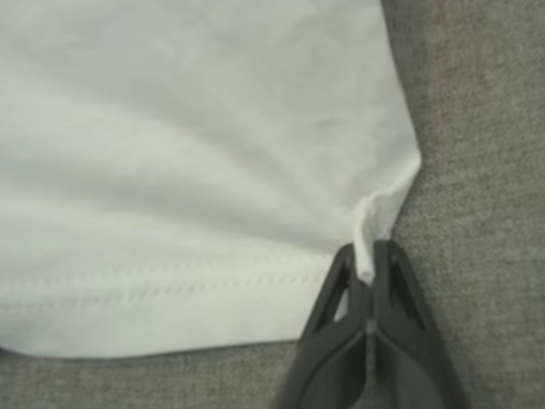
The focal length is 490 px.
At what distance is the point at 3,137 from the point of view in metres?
0.128

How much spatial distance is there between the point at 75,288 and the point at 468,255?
86 millimetres

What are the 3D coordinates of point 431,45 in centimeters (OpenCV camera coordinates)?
(3.4, -3.4, 10.2)

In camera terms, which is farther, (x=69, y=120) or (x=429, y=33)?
(x=69, y=120)

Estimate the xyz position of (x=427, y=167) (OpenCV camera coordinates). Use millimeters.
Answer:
(31, -7, 94)

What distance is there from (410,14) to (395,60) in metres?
0.012

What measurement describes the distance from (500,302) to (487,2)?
0.063 meters

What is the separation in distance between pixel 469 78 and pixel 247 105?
47mm

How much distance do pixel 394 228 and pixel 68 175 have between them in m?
0.076

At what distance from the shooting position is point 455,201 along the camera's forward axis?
0.089 meters

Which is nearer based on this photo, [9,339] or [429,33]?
[429,33]

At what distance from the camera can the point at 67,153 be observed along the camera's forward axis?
12.1 centimetres

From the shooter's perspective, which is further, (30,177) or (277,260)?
(30,177)

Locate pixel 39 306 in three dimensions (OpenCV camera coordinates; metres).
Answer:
(-0.052, 0.023, 0.120)

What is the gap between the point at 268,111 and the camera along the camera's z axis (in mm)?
104

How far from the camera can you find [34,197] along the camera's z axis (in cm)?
12.5

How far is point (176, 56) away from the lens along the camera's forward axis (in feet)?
0.374

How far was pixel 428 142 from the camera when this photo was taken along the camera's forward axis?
95 millimetres

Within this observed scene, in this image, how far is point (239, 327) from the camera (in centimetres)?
10.0

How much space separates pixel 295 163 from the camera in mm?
100

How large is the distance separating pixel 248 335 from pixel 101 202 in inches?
1.84
